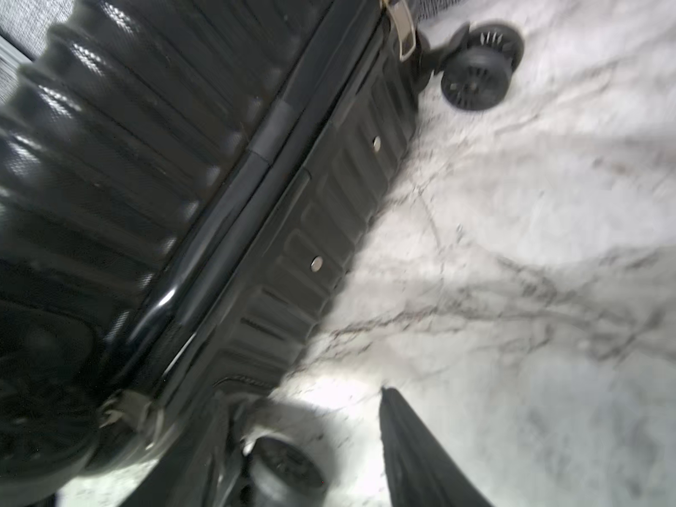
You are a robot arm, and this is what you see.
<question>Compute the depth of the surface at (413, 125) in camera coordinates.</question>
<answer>Roughly 0.263 m from the viewpoint.</answer>
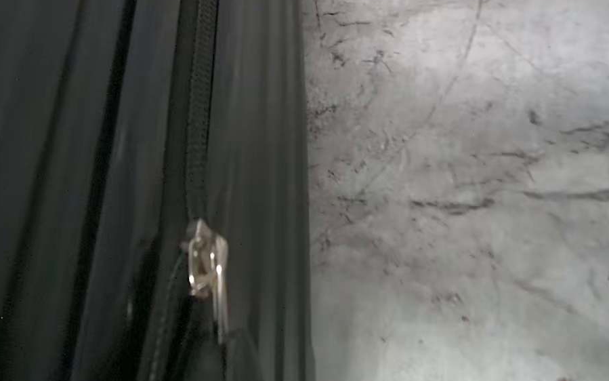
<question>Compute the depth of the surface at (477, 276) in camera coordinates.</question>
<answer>Roughly 0.192 m from the viewpoint.</answer>
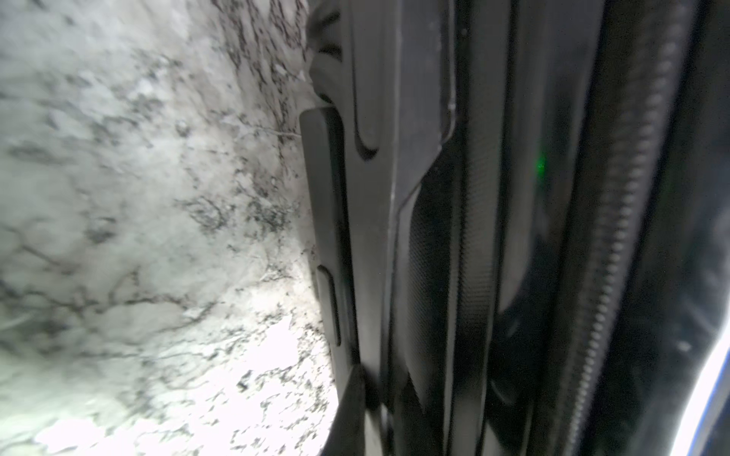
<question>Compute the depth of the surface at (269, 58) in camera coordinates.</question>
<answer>Roughly 0.103 m from the viewpoint.</answer>
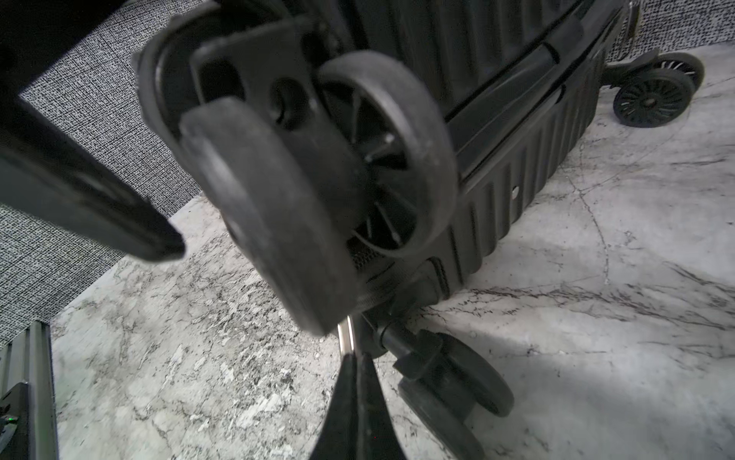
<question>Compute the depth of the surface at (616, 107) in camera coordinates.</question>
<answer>Roughly 0.273 m from the viewpoint.</answer>
